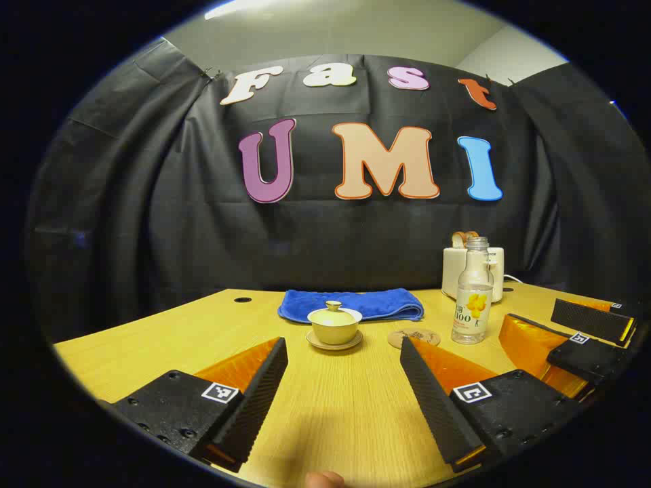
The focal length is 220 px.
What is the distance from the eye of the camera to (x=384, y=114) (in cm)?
65.0

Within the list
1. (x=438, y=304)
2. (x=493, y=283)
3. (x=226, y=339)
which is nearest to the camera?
(x=493, y=283)

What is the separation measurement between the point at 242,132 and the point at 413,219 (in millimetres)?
733

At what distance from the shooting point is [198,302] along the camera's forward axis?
21.01 inches

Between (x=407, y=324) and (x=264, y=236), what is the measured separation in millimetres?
522

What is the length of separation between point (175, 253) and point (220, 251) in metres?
0.18

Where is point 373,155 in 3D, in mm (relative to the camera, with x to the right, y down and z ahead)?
(150, -328, 639)

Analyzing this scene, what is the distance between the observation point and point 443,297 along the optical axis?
53.4 cm

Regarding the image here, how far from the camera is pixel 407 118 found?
2.106ft

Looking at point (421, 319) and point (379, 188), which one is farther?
point (379, 188)

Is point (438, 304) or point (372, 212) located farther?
point (372, 212)

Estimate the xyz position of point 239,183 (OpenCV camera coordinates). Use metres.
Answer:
(-0.305, -0.243, 0.697)

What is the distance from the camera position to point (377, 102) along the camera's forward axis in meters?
0.66

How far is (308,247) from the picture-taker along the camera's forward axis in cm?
67.9

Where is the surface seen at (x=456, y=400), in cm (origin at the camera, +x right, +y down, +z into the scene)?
(5.3, 7.4, 5.4)

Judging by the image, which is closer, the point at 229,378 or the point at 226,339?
the point at 229,378

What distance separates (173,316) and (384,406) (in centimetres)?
47.7

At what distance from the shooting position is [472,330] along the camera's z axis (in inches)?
9.95

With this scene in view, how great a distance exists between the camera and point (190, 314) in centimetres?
42.9

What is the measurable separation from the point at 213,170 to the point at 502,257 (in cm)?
97.5

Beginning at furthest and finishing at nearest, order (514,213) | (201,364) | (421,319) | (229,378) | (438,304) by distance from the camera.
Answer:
(514,213) → (438,304) → (421,319) → (201,364) → (229,378)

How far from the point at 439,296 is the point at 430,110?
792mm

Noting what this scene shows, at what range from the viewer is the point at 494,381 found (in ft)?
0.18
